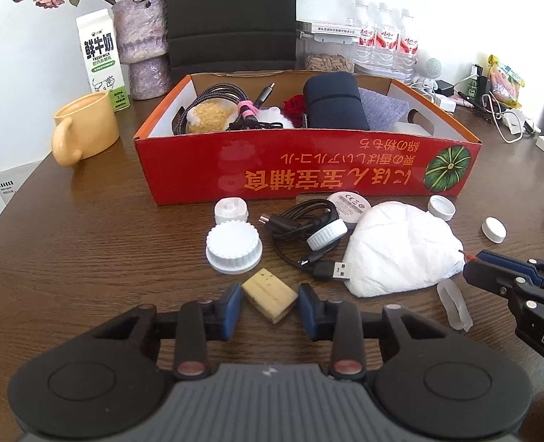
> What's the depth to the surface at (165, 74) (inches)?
around 19.1in
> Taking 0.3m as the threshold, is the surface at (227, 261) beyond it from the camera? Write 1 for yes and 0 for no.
0
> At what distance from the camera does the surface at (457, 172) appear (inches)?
around 9.0in
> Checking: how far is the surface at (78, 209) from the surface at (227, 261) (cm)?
around 19.5cm
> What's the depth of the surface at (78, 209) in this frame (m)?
around 0.237m
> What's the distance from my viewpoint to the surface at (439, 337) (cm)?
around 7.0cm
